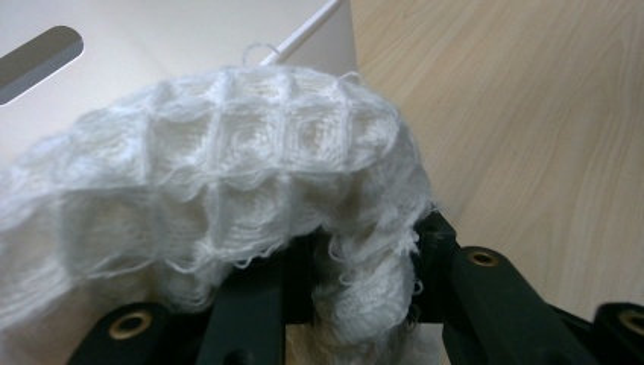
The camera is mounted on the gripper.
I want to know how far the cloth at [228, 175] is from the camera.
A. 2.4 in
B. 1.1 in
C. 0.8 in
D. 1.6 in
A
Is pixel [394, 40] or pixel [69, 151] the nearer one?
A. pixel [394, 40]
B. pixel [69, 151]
B
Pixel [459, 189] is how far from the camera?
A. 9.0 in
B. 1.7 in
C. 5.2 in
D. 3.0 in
A
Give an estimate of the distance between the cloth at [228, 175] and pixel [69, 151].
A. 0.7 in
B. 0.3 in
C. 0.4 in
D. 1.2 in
D
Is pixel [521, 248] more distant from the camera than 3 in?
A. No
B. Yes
B
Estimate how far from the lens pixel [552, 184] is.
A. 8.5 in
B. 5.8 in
A
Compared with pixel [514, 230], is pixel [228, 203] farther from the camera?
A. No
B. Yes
A
